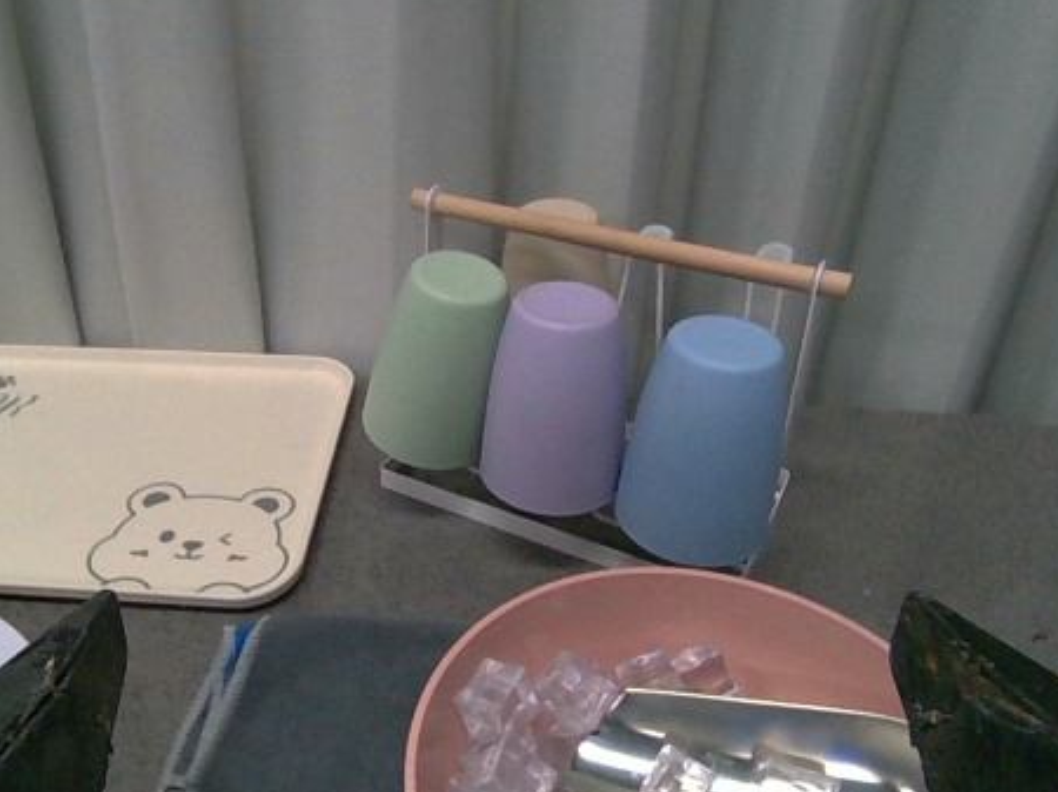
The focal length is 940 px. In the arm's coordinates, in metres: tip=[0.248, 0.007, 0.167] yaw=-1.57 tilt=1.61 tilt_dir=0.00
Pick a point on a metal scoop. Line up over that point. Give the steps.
Metal scoop: at (767, 760)
Going straight down, the gripper lands: below the image
Offset right in the image ≈ 0.107 m
Offset up in the image ≈ 0.147 m
Image right, in the arm's axes = (cos(yaw), sin(yaw)) = (cos(-1.57), sin(-1.57)) = (0.001, -1.000)
Image up, in the arm's axes = (-sin(yaw), cos(yaw)) = (1.000, 0.001)
Move = offset right × image right + offset up × image up = 0.107 × (0.001, -1.000) + 0.147 × (1.000, 0.001) = (0.147, -0.107) m
New position = tip + move = (0.248, 0.007) + (0.147, -0.107) = (0.395, -0.100) m
Length of the move = √(0.147² + (-0.107)²) = 0.182 m
Lined up already (within 0.02 m)? 0.182 ≥ 0.02, so no
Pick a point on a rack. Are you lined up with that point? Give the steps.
Rack: at (638, 243)
Going straight down, the gripper lands: below the image
Offset right in the image ≈ 0.112 m
Offset up in the image ≈ 0.419 m
Image right, in the arm's axes = (cos(yaw), sin(yaw)) = (cos(-1.57), sin(-1.57)) = (0.001, -1.000)
Image up, in the arm's axes = (-sin(yaw), cos(yaw)) = (1.000, 0.001)
Move = offset right × image right + offset up × image up = 0.112 × (0.001, -1.000) + 0.419 × (1.000, 0.001) = (0.419, -0.112) m
New position = tip + move = (0.248, 0.007) + (0.419, -0.112) = (0.667, -0.105) m
Length of the move = √(0.419² + (-0.112)²) = 0.434 m
Lined up (within 0.02 m)? 0.434 ≥ 0.02, so no
